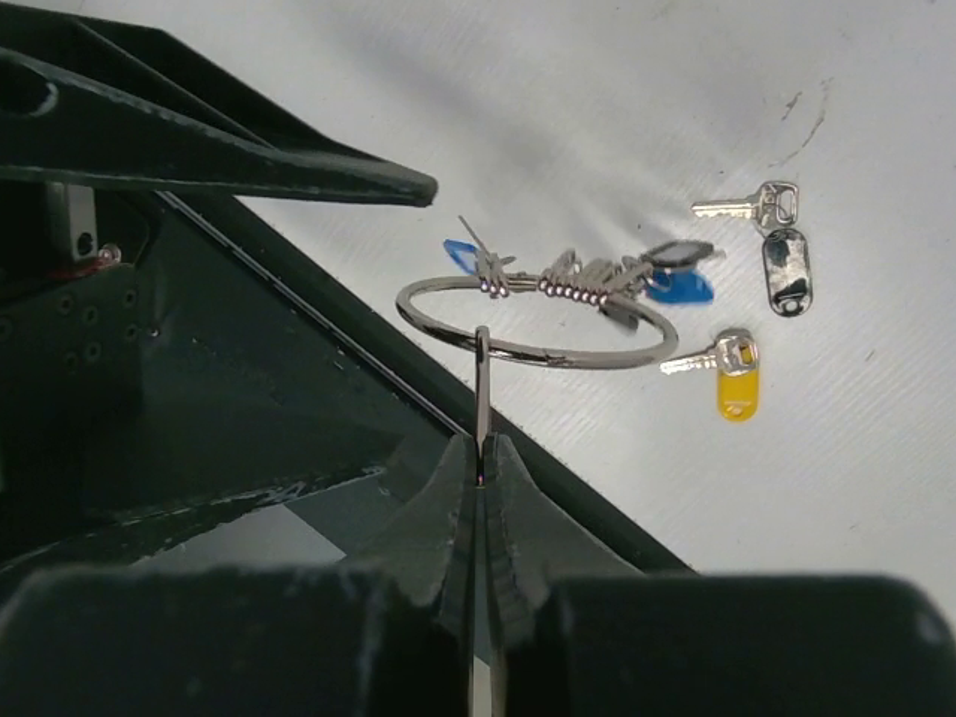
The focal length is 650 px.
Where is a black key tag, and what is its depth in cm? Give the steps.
Position in the image: (786, 262)
Opposite edges: (781, 228), (794, 316)
Size in pixels = sqrt((794 - 781)^2 + (316 - 228)^2) = 89 px
Physical size: about 4.8 cm
Depth = focal length * physical size / size in pixels = 650 * 4.8 / 89 = 35.1 cm
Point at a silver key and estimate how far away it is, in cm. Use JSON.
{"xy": [768, 208], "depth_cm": 33.5}
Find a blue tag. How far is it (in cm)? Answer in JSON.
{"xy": [681, 287], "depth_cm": 35.8}
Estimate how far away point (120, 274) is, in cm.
17.0
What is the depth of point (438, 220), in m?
0.372
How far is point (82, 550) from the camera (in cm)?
13.6
